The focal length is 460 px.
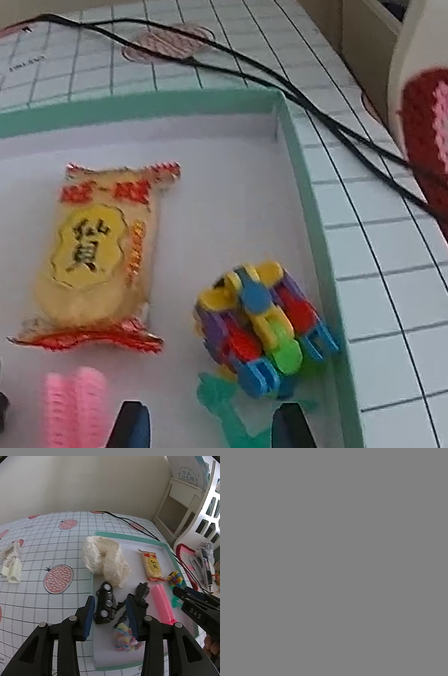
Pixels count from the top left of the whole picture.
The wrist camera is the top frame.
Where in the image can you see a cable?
[349, 137]

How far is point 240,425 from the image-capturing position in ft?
0.491

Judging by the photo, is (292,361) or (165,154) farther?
(165,154)

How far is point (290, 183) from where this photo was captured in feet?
0.713

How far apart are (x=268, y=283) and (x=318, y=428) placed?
5.5 cm

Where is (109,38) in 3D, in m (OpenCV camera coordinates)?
(-0.091, -0.156, 0.350)

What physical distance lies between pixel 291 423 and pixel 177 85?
0.246m

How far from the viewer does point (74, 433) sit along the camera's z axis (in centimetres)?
12.8

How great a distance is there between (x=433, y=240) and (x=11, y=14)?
49.2cm

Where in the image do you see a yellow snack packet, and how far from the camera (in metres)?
[101,261], 0.165 metres

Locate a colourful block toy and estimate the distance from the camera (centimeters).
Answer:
(262, 321), 13.8 centimeters

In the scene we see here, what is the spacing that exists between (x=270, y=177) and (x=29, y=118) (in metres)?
0.135

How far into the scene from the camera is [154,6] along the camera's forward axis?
0.385 m

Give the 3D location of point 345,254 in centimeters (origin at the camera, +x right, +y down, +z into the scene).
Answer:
(5.5, 1.3, 20.3)

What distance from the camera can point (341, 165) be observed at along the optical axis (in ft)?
0.795

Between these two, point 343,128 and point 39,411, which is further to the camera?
point 343,128

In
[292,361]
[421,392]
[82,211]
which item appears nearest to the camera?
[292,361]

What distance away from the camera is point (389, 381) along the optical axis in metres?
0.163

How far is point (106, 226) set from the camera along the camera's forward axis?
177 mm

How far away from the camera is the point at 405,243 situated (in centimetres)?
20.8
